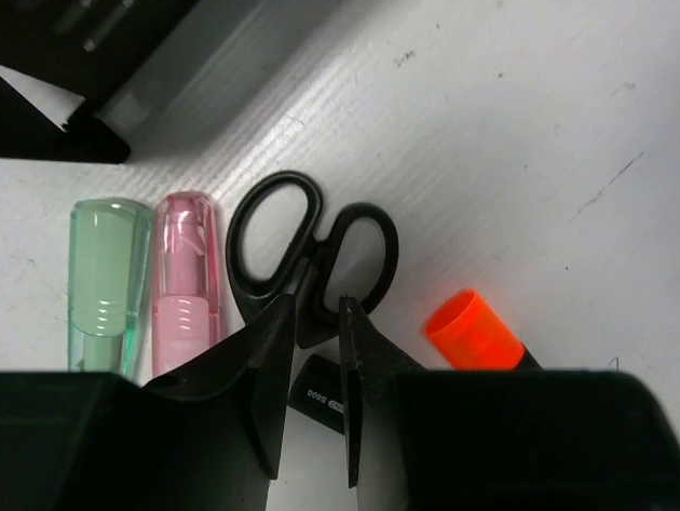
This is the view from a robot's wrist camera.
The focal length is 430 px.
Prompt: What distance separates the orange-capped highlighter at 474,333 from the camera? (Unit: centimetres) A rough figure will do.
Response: Depth: 16 centimetres.

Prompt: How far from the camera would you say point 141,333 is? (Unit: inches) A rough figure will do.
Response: Looks like 7 inches.

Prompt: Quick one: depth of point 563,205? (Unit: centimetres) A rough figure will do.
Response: Somewhere near 17 centimetres.

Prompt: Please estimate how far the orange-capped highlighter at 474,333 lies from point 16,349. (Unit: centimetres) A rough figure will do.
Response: Roughly 18 centimetres in a straight line.

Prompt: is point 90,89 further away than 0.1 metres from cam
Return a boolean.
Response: true

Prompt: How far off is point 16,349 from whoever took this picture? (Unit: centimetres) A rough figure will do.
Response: Point 16,349 sits about 16 centimetres away.

